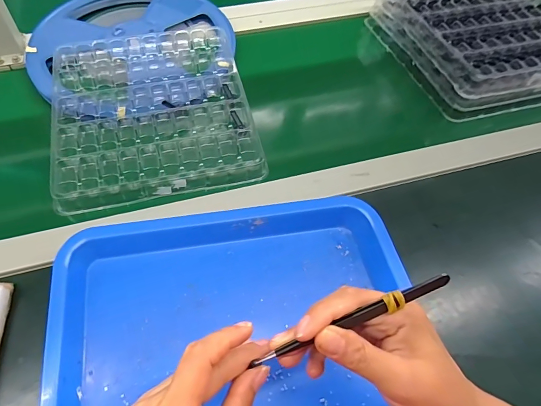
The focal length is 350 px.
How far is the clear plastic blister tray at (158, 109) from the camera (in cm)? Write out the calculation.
Endpoints: (49, 184), (262, 145)
True size: about 29.0 cm
Size in pixels = sqrt((262 - 49)^2 + (184 - 145)^2) = 217 px
Distance from the camera = focal length * true size / size in pixels = 350 * 29.0 / 217 = 46.8 cm
